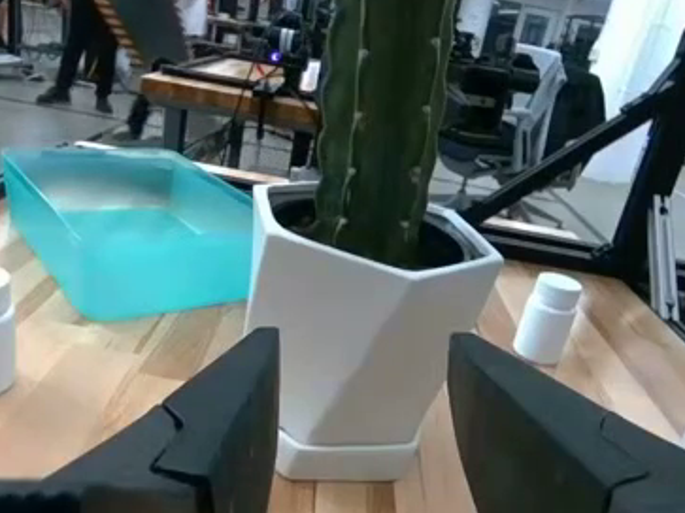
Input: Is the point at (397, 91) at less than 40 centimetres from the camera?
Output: Yes
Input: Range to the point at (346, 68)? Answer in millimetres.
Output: Around 306 millimetres
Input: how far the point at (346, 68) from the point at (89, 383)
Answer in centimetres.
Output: Around 25.6 centimetres
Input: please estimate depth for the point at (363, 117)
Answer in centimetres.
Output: Around 30.4 centimetres
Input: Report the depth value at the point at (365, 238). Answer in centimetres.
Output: Around 32.8 centimetres
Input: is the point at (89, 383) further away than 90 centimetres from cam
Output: No
